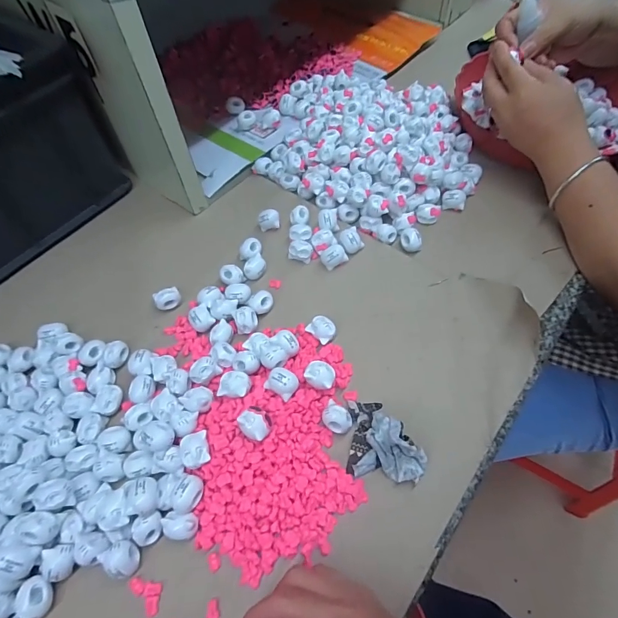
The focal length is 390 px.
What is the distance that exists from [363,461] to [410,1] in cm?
76.2

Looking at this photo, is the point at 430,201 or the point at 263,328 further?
the point at 430,201

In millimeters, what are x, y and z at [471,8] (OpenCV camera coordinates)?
(295, -546, 715)

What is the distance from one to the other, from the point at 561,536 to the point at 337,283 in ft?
2.763

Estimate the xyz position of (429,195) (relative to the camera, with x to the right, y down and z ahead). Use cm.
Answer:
(14.0, -13.1, 45.6)

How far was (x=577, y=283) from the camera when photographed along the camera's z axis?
1.310ft

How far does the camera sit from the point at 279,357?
1.106 ft

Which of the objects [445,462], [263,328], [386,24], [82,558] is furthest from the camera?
[386,24]

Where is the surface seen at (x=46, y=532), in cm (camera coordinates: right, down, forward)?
(-18.2, 15.5, 27.2)

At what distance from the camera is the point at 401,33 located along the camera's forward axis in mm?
656

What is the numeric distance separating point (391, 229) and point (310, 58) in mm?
362

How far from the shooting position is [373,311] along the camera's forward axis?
0.396 meters

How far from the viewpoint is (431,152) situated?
464 millimetres

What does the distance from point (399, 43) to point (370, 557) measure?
0.714 m

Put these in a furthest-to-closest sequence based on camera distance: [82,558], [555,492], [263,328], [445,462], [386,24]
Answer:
[555,492] > [386,24] > [263,328] > [445,462] > [82,558]

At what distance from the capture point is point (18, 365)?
365 millimetres

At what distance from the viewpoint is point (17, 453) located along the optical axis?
0.320 metres

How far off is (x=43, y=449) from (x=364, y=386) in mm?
271

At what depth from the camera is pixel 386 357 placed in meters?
0.369

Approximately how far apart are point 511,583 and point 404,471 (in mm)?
801

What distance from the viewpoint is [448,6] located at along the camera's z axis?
66.2cm

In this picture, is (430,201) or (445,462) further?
(430,201)
